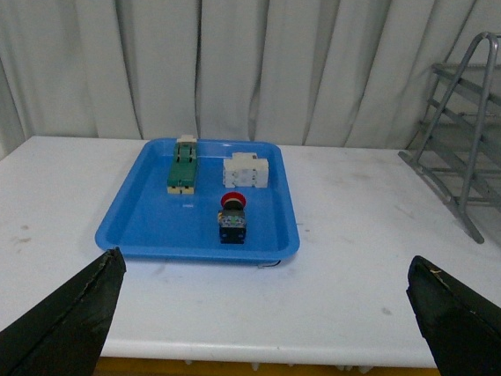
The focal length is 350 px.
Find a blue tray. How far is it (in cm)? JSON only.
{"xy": [153, 224], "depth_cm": 52.7}
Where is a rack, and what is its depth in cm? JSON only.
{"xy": [484, 84], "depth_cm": 48.5}
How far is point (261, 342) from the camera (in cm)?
36.7
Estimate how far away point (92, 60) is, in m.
0.660
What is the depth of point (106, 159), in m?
0.695
